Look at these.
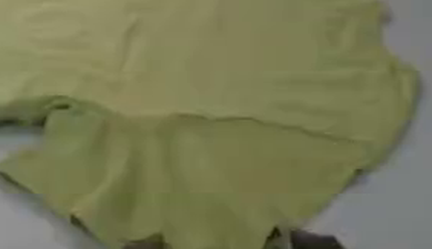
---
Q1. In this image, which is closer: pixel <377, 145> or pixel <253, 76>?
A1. pixel <377, 145>

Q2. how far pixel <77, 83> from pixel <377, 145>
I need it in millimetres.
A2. approximately 205 mm

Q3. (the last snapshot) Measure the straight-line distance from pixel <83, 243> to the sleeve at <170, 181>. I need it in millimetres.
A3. approximately 55 mm

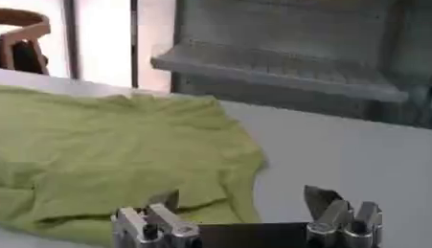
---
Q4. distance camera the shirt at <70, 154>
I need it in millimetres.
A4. approximately 370 mm

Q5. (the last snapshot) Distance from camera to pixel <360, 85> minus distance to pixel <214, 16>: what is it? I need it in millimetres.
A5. approximately -345 mm

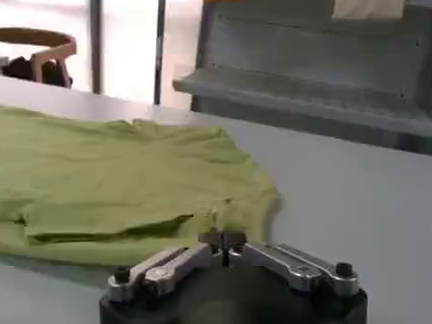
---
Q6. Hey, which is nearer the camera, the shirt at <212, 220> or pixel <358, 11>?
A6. the shirt at <212, 220>

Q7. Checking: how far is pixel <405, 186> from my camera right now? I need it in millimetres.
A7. approximately 452 mm

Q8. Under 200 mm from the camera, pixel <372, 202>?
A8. no

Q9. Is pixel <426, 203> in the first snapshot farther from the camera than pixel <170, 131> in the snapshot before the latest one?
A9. no

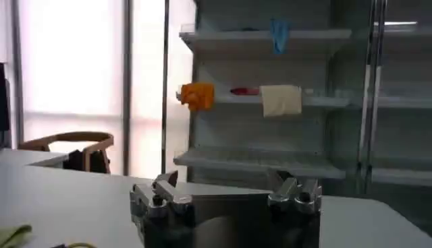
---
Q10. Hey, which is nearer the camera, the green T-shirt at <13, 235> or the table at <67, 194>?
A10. the green T-shirt

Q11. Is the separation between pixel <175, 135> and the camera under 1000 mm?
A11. no

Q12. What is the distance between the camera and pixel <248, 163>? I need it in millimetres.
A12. approximately 1201 mm

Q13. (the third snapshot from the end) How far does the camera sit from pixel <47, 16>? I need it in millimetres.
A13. approximately 1715 mm

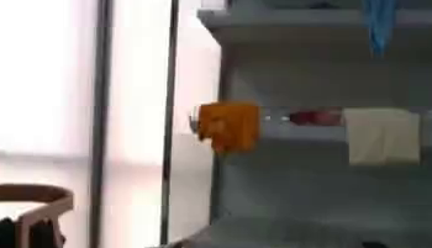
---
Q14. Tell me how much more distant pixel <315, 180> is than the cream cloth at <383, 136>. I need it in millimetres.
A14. approximately 401 mm

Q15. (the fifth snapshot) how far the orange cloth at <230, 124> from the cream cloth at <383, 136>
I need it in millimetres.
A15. approximately 432 mm

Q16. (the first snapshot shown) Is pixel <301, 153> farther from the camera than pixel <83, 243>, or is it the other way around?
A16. pixel <301, 153>

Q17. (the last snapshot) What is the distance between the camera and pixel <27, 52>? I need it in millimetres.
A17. approximately 2232 mm

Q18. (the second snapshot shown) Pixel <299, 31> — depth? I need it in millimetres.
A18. approximately 1359 mm

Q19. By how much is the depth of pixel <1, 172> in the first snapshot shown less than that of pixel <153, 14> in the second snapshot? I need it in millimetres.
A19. 1407 mm

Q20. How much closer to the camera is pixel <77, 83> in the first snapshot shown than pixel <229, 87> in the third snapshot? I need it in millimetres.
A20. 814 mm

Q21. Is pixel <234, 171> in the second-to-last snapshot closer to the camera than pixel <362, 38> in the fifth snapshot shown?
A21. no

